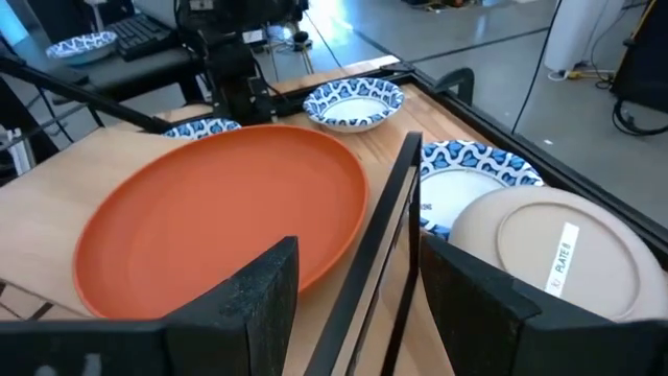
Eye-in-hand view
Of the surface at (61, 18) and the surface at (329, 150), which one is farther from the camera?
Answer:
the surface at (61, 18)
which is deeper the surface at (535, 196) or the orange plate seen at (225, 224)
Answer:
the surface at (535, 196)
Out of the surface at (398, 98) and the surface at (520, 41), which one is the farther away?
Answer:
the surface at (520, 41)
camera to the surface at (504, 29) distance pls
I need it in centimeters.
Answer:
336.4 cm
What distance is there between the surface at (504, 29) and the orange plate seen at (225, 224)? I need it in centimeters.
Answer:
394.8 cm
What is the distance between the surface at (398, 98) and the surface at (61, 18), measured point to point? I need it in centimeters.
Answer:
424.0 cm
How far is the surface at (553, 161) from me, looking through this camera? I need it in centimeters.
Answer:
46.2 cm
